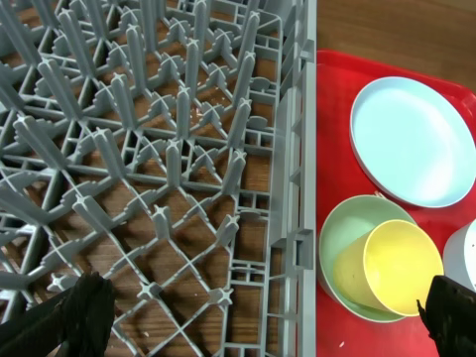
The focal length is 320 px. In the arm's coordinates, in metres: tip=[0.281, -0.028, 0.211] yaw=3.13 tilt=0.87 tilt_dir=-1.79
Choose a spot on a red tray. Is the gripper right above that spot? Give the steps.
Red tray: pixel (399, 338)
Spot straight below the gripper: (211, 305)
Gap right in the picture ~ 0.194 m
Gap up in the picture ~ -0.031 m
Picture right, in the arm's axes = (cos(yaw), sin(yaw)) = (cos(3.13), sin(3.13)) = (-1.000, 0.012)
Picture up, in the arm's axes = (-sin(yaw), cos(yaw)) = (-0.012, -1.000)
Move = gap right * picture right + gap up * picture up = 0.194 * (-1.000, 0.012) + (-0.031) * (-0.012, -1.000) = (-0.194, 0.033) m
Goal = tip + move = (0.281, -0.028) + (-0.194, 0.033) = (0.087, 0.005) m
Distance to move = sqrt((-0.194)**2 + 0.033**2) = 0.197 m
Lined up (within 0.02 m)? 0.197 >= 0.02, so no
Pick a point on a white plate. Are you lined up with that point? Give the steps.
White plate: pixel (412, 138)
Spot straight below the gripper: (211, 305)
Gap right in the picture ~ 0.249 m
Gap up in the picture ~ 0.209 m
Picture right, in the arm's axes = (cos(yaw), sin(yaw)) = (cos(3.13), sin(3.13)) = (-1.000, 0.012)
Picture up, in the arm's axes = (-sin(yaw), cos(yaw)) = (-0.012, -1.000)
Move = gap right * picture right + gap up * picture up = 0.249 * (-1.000, 0.012) + 0.209 * (-0.012, -1.000) = (-0.252, -0.206) m
Goal = tip + move = (0.281, -0.028) + (-0.252, -0.206) = (0.029, -0.234) m
Distance to move = sqrt((-0.252)**2 + (-0.206)**2) = 0.325 m
Lined up (within 0.02 m)? 0.325 >= 0.02, so no
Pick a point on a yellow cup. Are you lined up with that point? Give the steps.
Yellow cup: pixel (387, 267)
Spot straight below the gripper: (211, 305)
Gap right in the picture ~ 0.169 m
Gap up in the picture ~ 0.036 m
Picture right, in the arm's axes = (cos(yaw), sin(yaw)) = (cos(3.13), sin(3.13)) = (-1.000, 0.012)
Picture up, in the arm's axes = (-sin(yaw), cos(yaw)) = (-0.012, -1.000)
Move = gap right * picture right + gap up * picture up = 0.169 * (-1.000, 0.012) + 0.036 * (-0.012, -1.000) = (-0.169, -0.034) m
Goal = tip + move = (0.281, -0.028) + (-0.169, -0.034) = (0.112, -0.062) m
Distance to move = sqrt((-0.169)**2 + (-0.034)**2) = 0.172 m
Lined up (within 0.02 m)? 0.172 >= 0.02, so no
